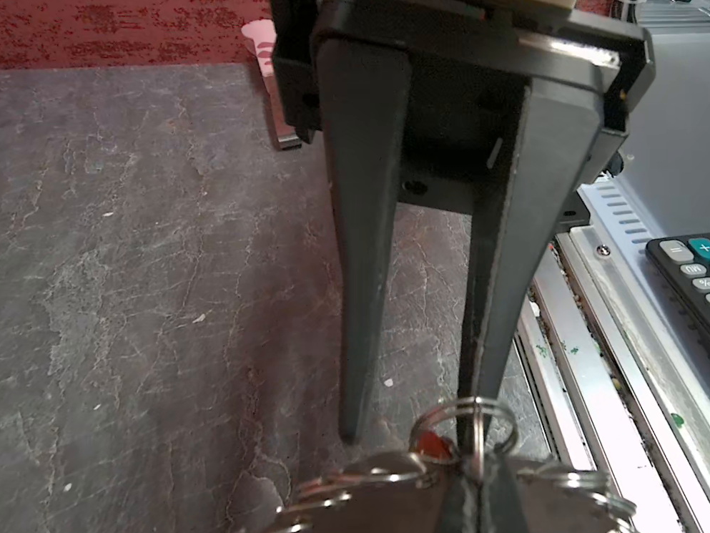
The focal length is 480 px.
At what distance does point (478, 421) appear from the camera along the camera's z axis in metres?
0.10

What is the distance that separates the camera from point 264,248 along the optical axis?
0.37 m

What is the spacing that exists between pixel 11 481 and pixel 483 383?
0.839 ft

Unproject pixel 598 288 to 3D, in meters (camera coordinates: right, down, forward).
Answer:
(0.164, 0.015, 0.302)

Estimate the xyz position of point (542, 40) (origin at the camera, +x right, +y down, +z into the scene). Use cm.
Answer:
(4.7, -5.4, 11.1)

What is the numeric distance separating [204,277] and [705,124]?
1.586 feet

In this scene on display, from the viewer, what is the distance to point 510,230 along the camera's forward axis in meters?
0.10

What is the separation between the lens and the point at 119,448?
279 mm

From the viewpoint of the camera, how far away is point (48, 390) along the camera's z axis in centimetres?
31.1

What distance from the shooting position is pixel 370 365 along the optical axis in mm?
106

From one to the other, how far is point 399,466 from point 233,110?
47.4cm

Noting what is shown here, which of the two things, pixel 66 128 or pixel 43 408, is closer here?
pixel 43 408

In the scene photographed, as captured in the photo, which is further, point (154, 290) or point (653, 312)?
point (154, 290)

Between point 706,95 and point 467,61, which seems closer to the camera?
point 467,61

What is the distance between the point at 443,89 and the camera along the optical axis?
0.12m

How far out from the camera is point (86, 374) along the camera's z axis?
0.31 m

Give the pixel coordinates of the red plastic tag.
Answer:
[433, 445]

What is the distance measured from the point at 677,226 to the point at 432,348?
0.716ft
